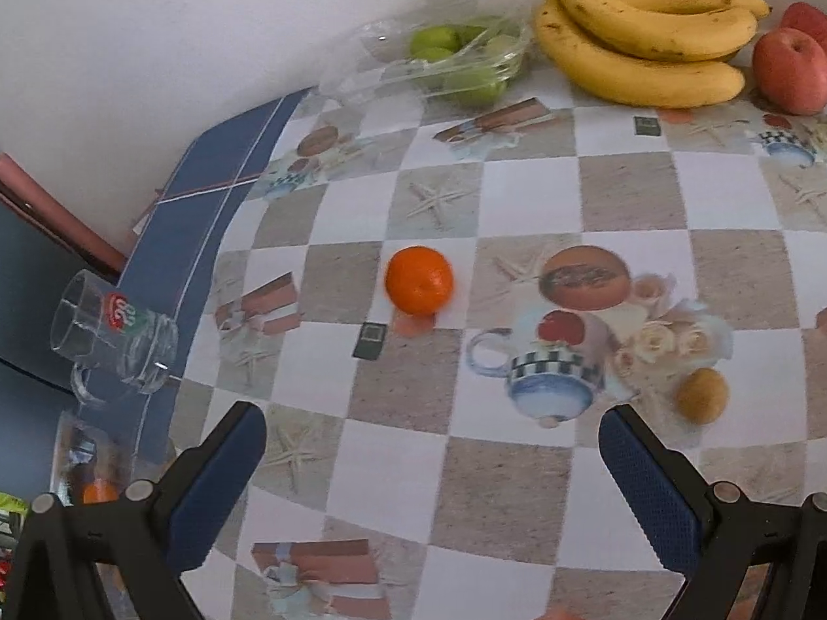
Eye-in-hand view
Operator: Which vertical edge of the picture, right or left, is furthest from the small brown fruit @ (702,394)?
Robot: left
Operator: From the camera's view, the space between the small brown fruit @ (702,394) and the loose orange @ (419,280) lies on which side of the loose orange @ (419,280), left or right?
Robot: right
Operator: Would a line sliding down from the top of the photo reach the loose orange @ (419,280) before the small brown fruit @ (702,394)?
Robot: yes
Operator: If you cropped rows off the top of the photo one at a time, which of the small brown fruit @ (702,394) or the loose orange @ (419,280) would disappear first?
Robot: the loose orange
